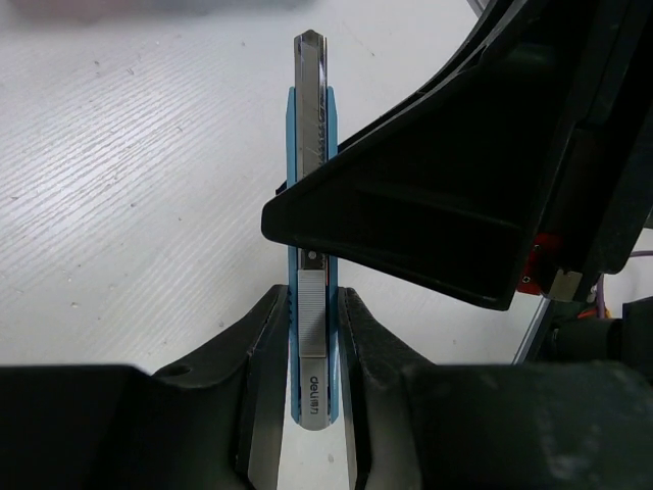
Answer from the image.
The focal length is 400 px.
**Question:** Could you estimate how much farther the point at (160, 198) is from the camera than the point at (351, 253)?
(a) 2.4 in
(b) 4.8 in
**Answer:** b

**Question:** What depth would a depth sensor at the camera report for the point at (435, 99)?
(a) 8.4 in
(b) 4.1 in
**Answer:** b

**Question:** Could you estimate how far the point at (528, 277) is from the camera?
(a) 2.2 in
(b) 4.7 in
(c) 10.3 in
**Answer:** b

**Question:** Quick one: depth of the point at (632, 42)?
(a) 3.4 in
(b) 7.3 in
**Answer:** a

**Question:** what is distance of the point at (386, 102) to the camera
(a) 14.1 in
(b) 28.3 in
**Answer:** a

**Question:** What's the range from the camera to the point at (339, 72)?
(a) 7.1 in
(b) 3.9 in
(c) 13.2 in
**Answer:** c

